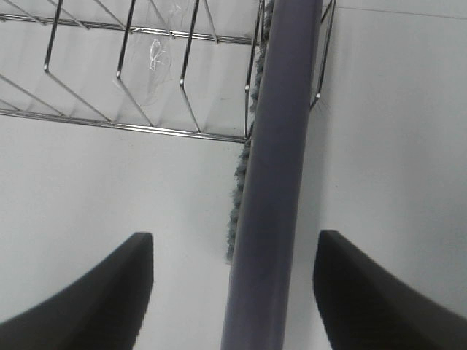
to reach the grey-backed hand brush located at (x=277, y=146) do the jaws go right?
yes
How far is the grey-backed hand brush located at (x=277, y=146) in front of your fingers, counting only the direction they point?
approx. 4 inches
